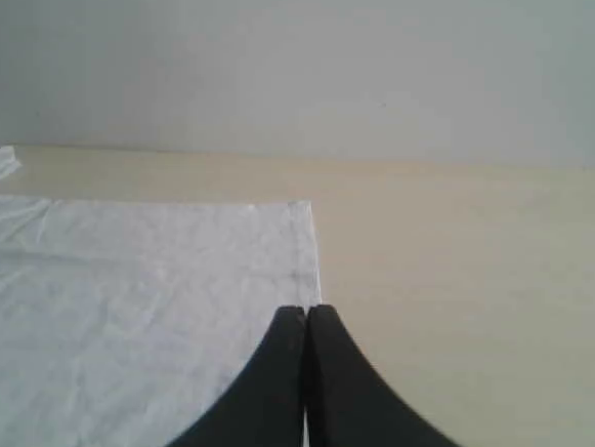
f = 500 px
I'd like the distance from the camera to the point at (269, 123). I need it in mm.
Estimated at 664 millimeters.

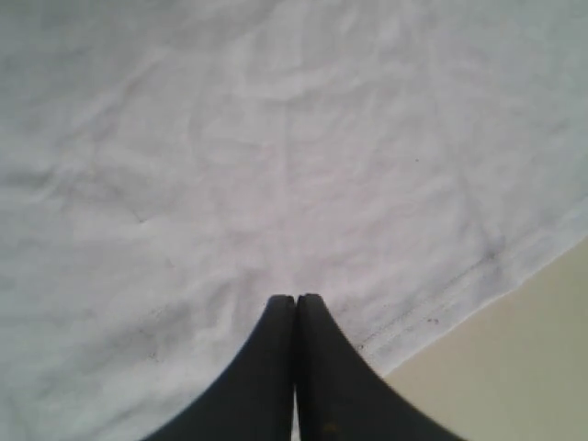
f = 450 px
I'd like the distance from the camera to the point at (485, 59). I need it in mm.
Estimated at 234 millimeters.

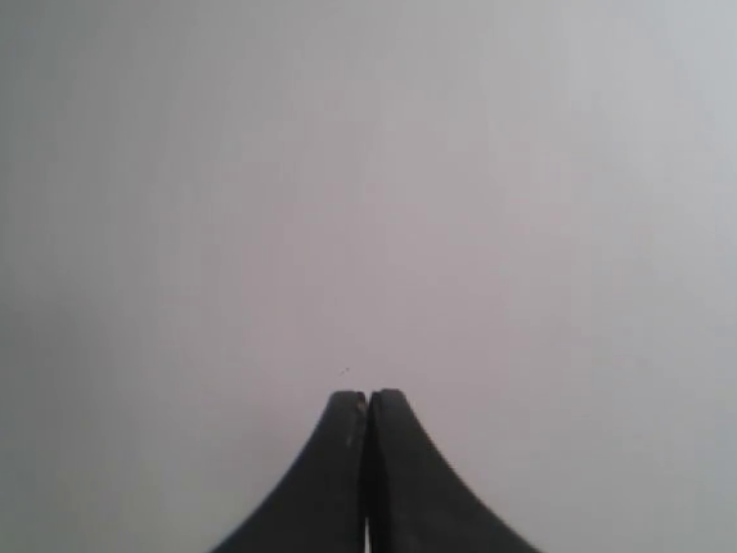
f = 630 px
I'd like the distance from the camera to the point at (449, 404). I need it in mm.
Estimated at 687 millimeters.

